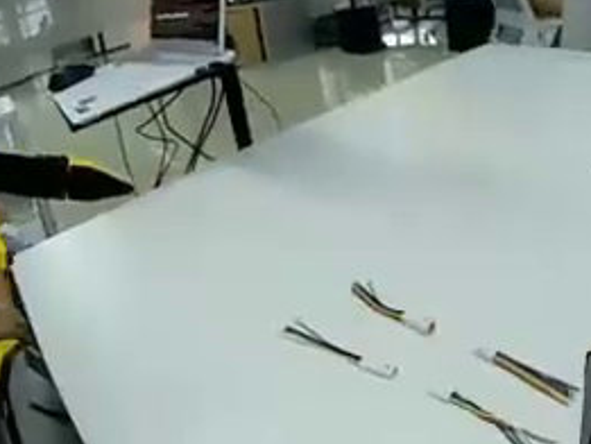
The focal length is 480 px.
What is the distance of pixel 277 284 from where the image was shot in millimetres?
438

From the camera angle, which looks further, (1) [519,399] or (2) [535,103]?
(2) [535,103]

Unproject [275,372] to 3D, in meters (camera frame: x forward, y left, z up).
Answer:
(0.343, 0.015, -0.112)

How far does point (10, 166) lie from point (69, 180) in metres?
0.04

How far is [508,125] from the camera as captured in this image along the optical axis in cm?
65.6

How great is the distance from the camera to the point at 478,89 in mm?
832

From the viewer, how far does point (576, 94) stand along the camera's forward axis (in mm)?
724

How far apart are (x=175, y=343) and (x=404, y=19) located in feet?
17.14

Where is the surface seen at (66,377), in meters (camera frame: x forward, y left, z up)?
(0.359, 0.190, -0.137)

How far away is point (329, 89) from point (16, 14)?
3.84 meters

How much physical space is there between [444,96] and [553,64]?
1.067ft

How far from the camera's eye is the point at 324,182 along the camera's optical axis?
0.61 metres

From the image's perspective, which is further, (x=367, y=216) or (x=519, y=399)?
(x=367, y=216)

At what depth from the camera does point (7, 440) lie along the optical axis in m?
0.07

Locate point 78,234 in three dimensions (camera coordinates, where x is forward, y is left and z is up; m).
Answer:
(0.594, 0.288, -0.024)

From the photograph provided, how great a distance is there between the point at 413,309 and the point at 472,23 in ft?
12.87

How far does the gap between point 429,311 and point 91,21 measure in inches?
217.23

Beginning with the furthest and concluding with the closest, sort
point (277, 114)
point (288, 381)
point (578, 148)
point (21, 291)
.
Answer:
point (277, 114)
point (578, 148)
point (21, 291)
point (288, 381)

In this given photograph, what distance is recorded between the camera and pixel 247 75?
4313mm

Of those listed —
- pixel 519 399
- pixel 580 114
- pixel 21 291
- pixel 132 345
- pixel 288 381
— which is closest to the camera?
pixel 519 399

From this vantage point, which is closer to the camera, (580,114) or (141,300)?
(141,300)

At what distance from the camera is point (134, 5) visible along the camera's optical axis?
16.037 feet

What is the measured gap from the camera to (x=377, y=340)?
0.35 metres
